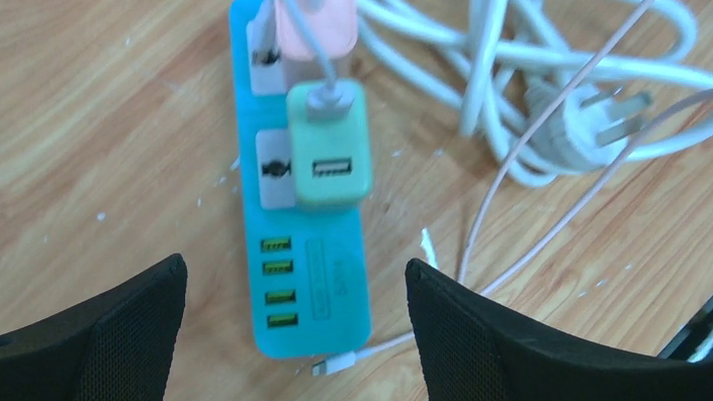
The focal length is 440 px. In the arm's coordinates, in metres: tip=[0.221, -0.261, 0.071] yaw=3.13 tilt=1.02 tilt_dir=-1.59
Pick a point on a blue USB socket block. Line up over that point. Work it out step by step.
Blue USB socket block: at (304, 242)
Where the gripper would land: (293, 267)
Error right in the picture ≈ 0.005 m
Error up in the picture ≈ 0.010 m
Picture right, in the arm's axes = (cos(yaw), sin(yaw)) = (cos(3.13), sin(3.13)) = (-1.000, 0.012)
Picture up, in the arm's axes = (-sin(yaw), cos(yaw)) = (-0.012, -1.000)
Move = error right * picture right + error up * picture up = 0.005 * (-1.000, 0.012) + 0.010 * (-0.012, -1.000) = (-0.005, -0.010) m
Target = tip + move = (0.221, -0.261) + (-0.005, -0.010) = (0.216, -0.271) m
Distance to move = sqrt((-0.005)^2 + (-0.010)^2) = 0.011 m
Lined up before the move (within 0.02 m)? 0.011 < 0.02, so yes
